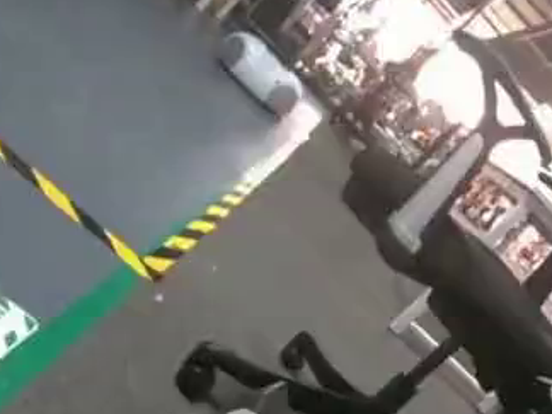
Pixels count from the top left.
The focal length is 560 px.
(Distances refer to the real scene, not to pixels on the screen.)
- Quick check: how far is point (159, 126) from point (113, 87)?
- 0.18 m.
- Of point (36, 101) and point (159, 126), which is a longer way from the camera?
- Point (159, 126).
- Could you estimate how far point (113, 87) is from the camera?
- 1.95 m.
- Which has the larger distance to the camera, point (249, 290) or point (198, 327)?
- Point (249, 290).
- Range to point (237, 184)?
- 2.12 m.
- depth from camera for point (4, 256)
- 1.00 m.
